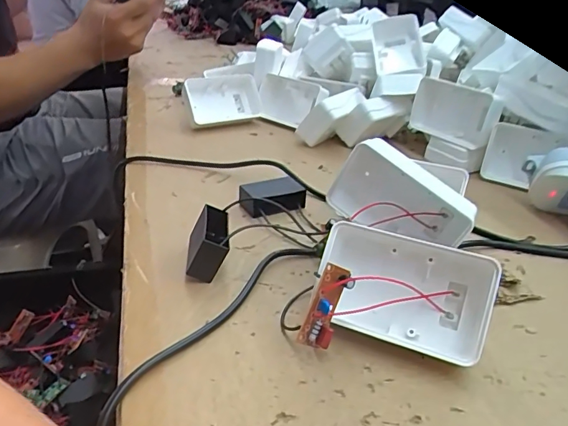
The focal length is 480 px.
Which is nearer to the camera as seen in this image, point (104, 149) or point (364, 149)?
point (364, 149)

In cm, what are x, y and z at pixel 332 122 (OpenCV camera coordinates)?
(5.3, -9.9, 52.3)

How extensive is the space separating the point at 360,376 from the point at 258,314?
2.78 inches

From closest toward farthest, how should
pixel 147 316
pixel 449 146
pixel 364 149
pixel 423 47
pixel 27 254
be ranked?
pixel 147 316
pixel 364 149
pixel 449 146
pixel 423 47
pixel 27 254

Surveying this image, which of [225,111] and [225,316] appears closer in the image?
[225,316]

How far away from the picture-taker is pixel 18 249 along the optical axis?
3.371 ft

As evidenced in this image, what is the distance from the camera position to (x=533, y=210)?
16.42 inches

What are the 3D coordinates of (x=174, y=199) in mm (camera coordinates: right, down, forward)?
(-93, -11, 406)

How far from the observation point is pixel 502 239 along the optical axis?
0.362 m

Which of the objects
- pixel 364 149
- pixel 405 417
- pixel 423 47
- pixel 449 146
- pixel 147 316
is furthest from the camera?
pixel 423 47

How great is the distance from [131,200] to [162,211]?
3.2 centimetres

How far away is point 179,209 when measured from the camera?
0.388m

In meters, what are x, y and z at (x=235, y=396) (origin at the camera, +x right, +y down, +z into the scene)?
(-0.023, 0.088, 0.230)

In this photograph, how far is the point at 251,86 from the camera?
0.596 metres

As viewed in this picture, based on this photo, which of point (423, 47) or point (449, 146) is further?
point (423, 47)

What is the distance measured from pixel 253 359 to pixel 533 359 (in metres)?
0.150

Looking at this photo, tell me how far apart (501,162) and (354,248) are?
268 millimetres

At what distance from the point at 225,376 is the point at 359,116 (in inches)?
13.41

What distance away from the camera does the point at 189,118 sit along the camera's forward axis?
56.9 centimetres

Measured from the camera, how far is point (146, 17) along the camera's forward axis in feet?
2.459

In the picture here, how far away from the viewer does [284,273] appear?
0.316m

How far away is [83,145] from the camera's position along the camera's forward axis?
866 millimetres

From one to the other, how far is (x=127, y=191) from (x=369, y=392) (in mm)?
277
